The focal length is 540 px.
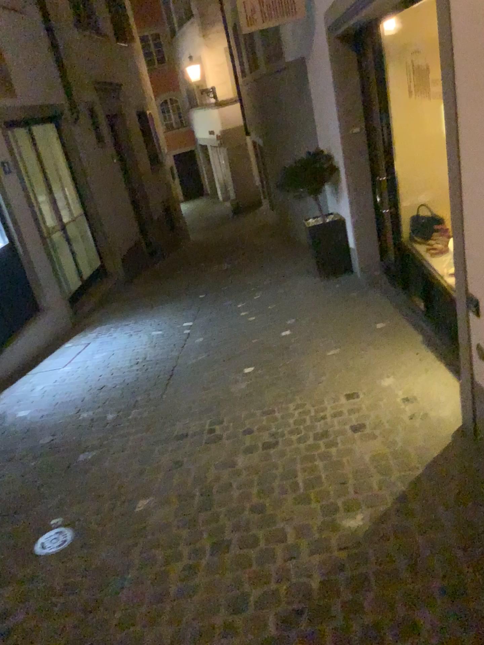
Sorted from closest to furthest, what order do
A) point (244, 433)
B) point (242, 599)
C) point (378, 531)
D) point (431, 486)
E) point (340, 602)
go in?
point (340, 602) < point (242, 599) < point (378, 531) < point (431, 486) < point (244, 433)

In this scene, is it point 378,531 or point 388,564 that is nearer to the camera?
point 388,564

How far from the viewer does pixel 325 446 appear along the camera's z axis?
111 inches

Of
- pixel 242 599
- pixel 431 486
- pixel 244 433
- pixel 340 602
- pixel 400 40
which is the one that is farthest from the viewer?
pixel 400 40

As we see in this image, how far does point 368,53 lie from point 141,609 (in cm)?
427

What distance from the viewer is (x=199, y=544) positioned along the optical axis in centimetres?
230

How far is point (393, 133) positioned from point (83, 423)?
3429 millimetres

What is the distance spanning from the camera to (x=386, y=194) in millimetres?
4809

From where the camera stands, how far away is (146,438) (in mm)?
3398

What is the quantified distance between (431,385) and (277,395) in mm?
978

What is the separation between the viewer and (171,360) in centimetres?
479

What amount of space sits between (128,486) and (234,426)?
74cm

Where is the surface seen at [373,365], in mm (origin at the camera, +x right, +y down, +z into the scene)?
(918, 346, 3721)

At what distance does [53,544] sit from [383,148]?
3912mm

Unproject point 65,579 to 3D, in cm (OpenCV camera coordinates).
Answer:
(-74, 112, 227)

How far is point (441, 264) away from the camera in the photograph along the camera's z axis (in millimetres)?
3830

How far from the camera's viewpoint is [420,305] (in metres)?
4.05

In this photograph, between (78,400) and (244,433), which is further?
(78,400)

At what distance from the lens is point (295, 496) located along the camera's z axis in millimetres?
2471

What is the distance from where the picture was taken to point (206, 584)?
207 cm

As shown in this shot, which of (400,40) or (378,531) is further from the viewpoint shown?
(400,40)

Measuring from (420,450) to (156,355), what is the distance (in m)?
2.94

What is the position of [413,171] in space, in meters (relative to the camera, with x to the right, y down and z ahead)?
(1.46, -1.22, 4.54)
